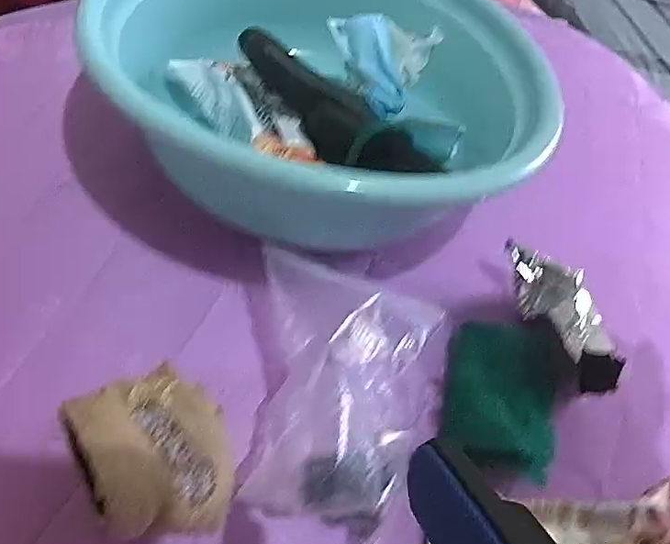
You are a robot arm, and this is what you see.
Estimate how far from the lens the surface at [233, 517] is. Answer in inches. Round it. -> 9
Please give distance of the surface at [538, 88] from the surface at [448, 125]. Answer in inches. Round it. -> 3
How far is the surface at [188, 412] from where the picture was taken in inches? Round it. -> 8
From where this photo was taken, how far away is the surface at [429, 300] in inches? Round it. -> 12
